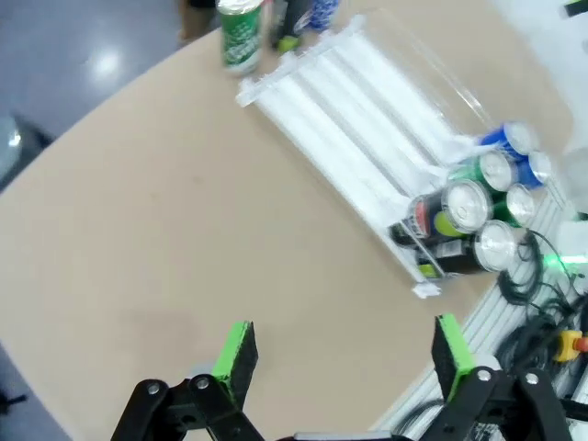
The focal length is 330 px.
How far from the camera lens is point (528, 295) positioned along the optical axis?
63.2 centimetres

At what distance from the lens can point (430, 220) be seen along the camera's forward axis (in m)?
0.329

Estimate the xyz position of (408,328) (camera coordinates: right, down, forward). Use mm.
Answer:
(157, 142, 424)

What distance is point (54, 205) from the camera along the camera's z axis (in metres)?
0.362

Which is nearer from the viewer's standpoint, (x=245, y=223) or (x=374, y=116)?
(x=245, y=223)

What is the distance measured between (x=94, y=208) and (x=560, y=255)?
0.987m

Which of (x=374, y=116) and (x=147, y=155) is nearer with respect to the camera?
(x=147, y=155)

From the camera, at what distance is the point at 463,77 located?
0.519 metres

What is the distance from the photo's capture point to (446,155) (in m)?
0.470

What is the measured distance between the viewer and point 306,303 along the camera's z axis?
404 millimetres

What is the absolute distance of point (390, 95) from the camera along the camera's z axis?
0.471 m

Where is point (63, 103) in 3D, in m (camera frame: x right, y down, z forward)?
(-1.088, -0.577, 1.242)

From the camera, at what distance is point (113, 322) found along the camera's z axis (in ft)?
1.163

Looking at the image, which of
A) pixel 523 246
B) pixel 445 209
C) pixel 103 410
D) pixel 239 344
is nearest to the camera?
pixel 239 344

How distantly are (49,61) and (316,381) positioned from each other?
1.896 m

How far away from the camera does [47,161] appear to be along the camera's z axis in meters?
0.370

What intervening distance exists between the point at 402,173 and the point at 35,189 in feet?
1.699

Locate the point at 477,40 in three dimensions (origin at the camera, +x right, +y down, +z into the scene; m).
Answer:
(0.387, -0.388, 0.552)

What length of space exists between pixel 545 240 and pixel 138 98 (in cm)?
88.0

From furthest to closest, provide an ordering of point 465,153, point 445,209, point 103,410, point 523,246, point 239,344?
point 523,246 > point 465,153 > point 103,410 > point 445,209 > point 239,344

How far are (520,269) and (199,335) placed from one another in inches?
27.43

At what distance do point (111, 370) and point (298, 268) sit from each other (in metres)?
0.271

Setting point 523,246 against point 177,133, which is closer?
point 177,133
